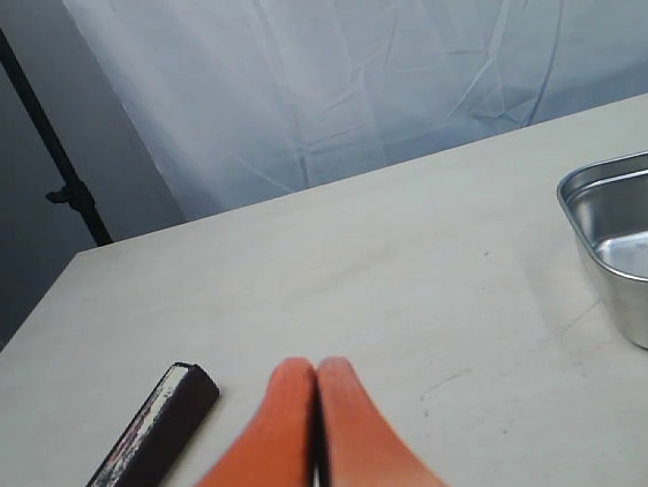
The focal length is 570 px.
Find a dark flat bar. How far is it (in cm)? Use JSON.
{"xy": [137, 456], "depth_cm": 36.6}
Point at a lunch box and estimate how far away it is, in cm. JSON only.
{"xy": [633, 254], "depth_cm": 41.5}
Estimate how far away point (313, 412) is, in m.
0.10
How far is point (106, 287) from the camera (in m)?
0.65
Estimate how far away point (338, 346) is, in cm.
43.2
